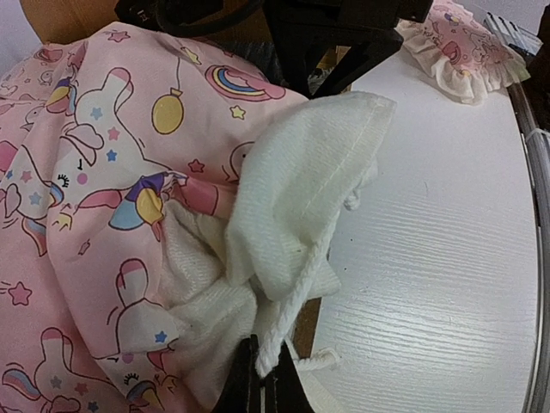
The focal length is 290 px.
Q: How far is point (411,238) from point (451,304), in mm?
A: around 70 mm
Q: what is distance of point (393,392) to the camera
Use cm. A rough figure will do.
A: around 18 cm
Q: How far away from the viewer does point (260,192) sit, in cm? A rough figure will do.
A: around 10 cm
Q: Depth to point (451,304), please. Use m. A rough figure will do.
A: around 0.21 m
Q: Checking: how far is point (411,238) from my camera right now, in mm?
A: around 237 mm
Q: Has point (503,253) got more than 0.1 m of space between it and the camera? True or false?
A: true
